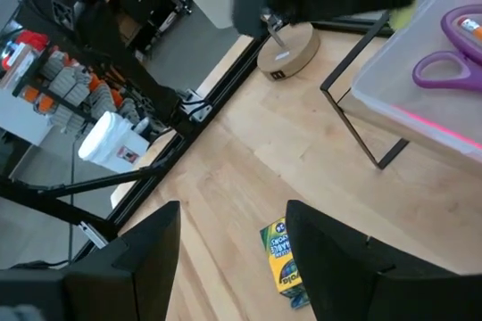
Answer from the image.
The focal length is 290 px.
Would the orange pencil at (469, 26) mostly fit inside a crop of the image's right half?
Yes.
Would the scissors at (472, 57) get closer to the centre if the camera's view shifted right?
Yes.
